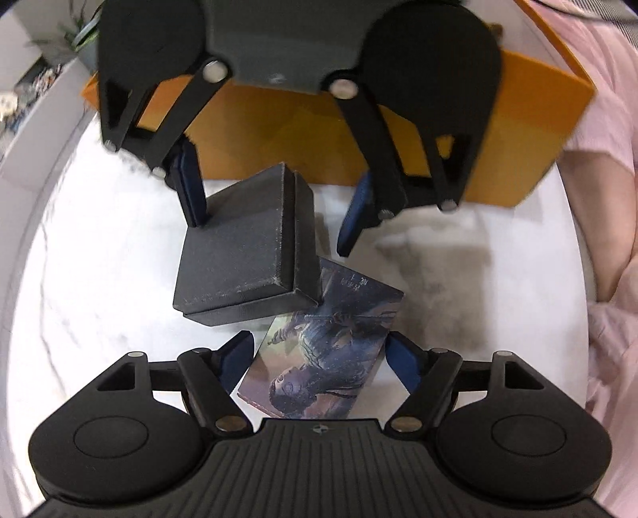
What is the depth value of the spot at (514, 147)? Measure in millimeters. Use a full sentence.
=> The depth of the spot at (514, 147) is 112 mm.
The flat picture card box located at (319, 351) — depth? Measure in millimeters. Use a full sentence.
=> The flat picture card box located at (319, 351) sits 134 mm from the camera.
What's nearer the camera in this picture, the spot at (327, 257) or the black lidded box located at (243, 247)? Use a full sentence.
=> In this photo, of the spot at (327, 257) and the black lidded box located at (243, 247), the one closer to the camera is the black lidded box located at (243, 247).
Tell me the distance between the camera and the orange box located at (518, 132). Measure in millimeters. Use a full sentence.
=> The orange box located at (518, 132) lies at roughly 102 mm from the camera.
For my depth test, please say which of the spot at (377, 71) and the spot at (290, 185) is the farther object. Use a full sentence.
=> Of the two, the spot at (377, 71) and the spot at (290, 185), the farther is the spot at (290, 185).
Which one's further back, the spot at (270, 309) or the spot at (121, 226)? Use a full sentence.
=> Of the spot at (270, 309) and the spot at (121, 226), the more distant from the viewpoint is the spot at (121, 226).
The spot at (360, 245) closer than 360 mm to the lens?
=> yes
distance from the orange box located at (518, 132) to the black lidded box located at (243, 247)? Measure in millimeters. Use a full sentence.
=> distance from the orange box located at (518, 132) to the black lidded box located at (243, 247) is roughly 134 mm
